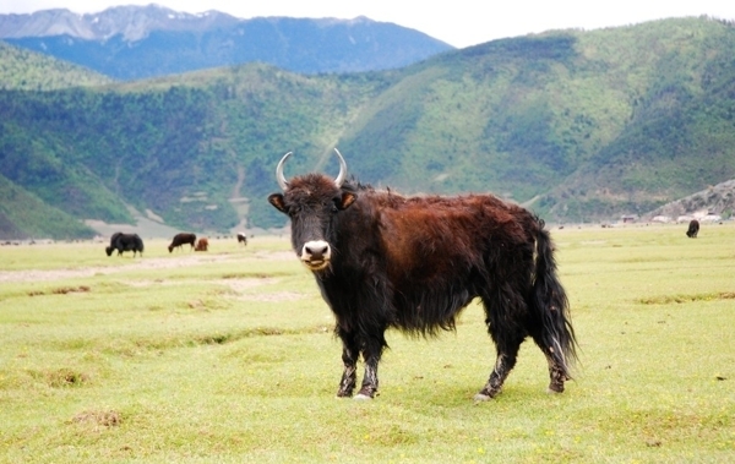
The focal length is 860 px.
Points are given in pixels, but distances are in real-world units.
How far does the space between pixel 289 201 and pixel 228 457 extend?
3687 mm

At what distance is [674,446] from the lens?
890 centimetres

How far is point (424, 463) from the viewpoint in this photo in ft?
27.3

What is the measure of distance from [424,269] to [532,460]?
4031mm

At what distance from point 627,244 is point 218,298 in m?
35.3

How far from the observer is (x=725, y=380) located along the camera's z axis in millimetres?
12180

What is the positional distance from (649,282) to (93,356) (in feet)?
58.9

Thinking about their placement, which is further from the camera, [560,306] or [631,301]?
[631,301]

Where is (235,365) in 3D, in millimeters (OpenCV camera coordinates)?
(-2361, 2393, 15422)

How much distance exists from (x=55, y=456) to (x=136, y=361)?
7890 mm

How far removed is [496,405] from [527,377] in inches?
85.9

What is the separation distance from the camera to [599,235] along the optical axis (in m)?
77.4

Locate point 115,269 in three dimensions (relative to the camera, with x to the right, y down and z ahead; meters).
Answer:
(-13.39, 2.02, 45.75)

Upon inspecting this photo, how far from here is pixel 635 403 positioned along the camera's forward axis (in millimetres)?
10219

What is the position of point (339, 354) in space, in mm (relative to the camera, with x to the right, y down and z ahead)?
(-524, 2327, 16344)

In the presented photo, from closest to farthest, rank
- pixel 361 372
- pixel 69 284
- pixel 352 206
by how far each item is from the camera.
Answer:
pixel 352 206 → pixel 361 372 → pixel 69 284

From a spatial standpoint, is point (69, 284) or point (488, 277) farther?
point (69, 284)

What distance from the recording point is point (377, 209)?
11.9m

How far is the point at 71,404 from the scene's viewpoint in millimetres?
12656

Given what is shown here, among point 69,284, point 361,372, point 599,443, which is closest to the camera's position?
point 599,443

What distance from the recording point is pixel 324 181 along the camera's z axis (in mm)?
11406

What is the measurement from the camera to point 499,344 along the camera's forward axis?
12180mm

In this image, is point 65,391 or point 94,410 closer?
point 94,410
